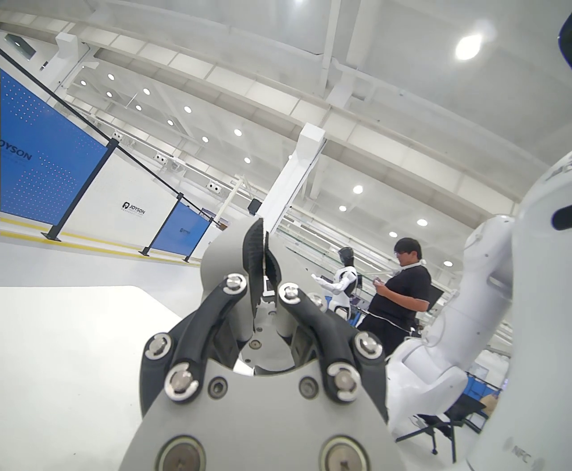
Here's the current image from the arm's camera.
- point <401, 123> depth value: 4.53 meters
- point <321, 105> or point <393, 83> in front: point <393, 83>
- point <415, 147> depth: 4.35 meters
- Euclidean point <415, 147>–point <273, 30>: 3.90 meters
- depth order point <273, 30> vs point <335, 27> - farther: point <273, 30>
